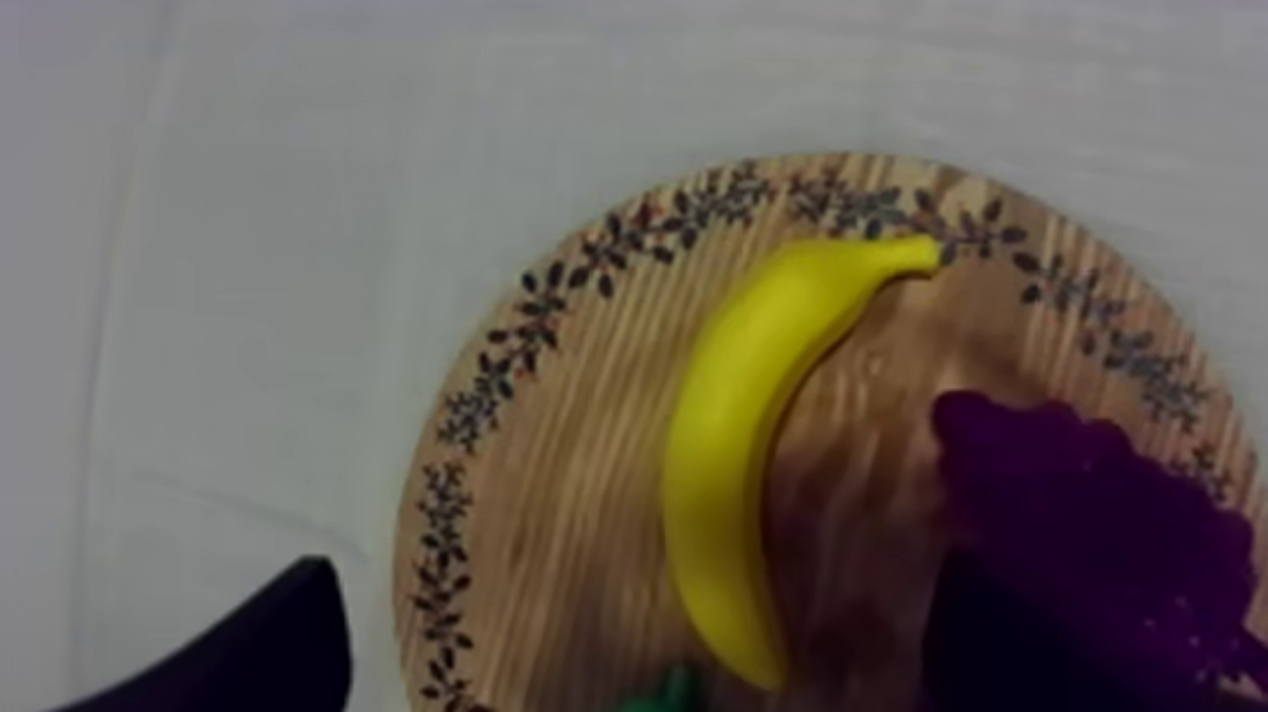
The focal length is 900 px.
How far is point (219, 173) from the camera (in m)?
0.390
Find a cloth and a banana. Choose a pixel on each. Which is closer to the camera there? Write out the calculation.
Cloth: at (408, 119), depth: about 36.0 cm
Banana: at (787, 312), depth: about 27.7 cm
Compare the depths: 27.7 < 36.0
Closer: banana
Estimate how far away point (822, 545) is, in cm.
30.6
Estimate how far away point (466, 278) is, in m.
0.349
